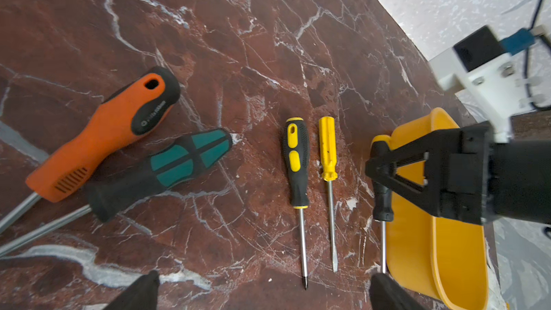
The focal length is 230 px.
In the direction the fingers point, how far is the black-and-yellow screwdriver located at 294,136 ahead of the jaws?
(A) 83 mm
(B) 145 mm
(B) 145 mm
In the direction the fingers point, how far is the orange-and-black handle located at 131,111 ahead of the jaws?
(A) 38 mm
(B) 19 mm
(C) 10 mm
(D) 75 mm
(D) 75 mm
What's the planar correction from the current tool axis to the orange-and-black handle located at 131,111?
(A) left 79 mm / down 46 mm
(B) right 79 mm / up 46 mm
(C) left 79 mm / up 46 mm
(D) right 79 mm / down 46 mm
(C) left 79 mm / up 46 mm
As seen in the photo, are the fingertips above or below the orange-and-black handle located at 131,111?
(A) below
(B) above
(A) below
